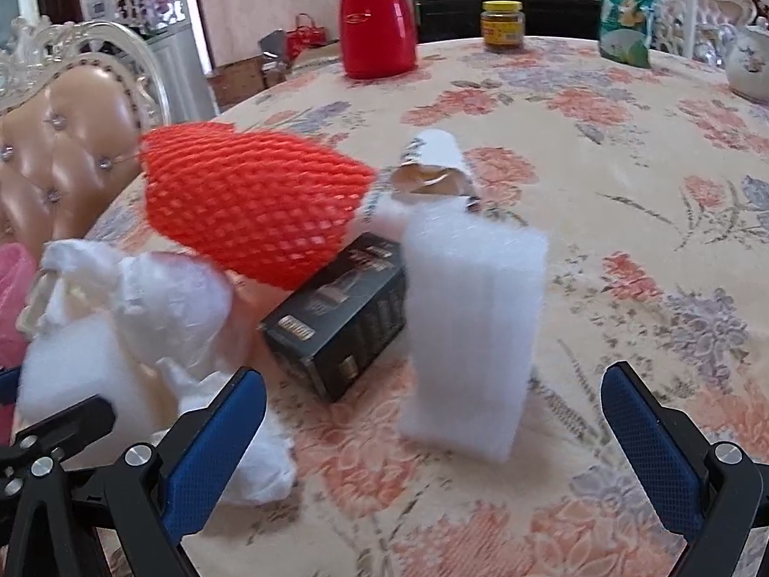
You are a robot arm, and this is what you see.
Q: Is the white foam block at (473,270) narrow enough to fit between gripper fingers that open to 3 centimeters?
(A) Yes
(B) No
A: B
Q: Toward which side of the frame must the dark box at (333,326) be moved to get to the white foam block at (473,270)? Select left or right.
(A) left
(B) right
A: B
